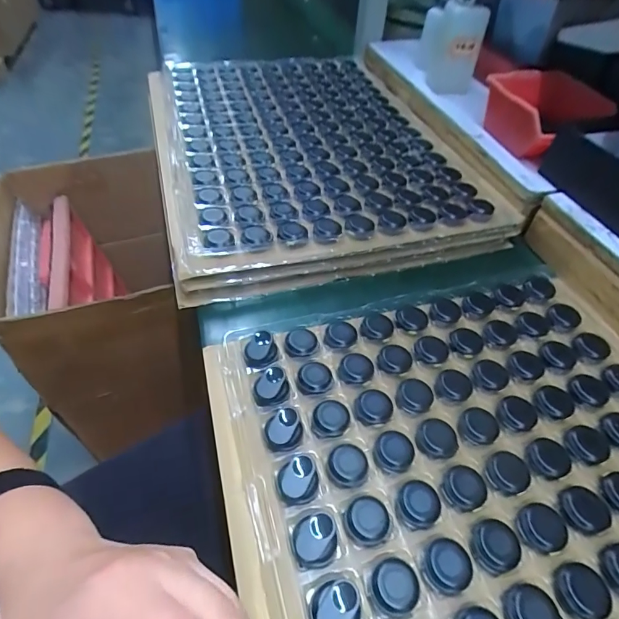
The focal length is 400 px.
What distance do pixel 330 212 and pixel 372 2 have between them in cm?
43.6

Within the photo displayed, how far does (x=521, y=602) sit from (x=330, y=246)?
0.995ft

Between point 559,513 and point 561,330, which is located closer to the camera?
point 559,513

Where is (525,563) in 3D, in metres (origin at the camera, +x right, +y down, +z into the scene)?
(0.134, 0.158, 0.251)

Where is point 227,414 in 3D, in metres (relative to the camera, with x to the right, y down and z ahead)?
(-0.065, 0.083, 0.322)

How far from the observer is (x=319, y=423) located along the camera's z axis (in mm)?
306

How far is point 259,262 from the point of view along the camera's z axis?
0.38 metres

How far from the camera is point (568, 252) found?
422mm

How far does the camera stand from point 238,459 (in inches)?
11.62

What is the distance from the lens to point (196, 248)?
374mm

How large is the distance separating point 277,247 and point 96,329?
33.3 centimetres

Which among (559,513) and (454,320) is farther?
(454,320)

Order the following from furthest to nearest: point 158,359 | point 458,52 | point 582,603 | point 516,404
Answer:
1. point 158,359
2. point 458,52
3. point 516,404
4. point 582,603

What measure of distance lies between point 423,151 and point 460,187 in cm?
8.4

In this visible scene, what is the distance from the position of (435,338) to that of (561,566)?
0.18 metres

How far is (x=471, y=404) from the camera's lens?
1.065 feet

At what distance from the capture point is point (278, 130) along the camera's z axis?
0.54m

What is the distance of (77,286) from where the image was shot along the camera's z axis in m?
0.75

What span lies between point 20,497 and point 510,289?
17.14 inches

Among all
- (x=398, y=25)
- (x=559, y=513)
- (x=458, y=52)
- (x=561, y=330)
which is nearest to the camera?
(x=559, y=513)

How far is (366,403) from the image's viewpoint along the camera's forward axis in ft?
1.04

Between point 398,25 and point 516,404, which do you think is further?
point 398,25

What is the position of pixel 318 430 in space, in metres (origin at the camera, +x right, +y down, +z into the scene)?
(0.007, 0.091, 0.303)
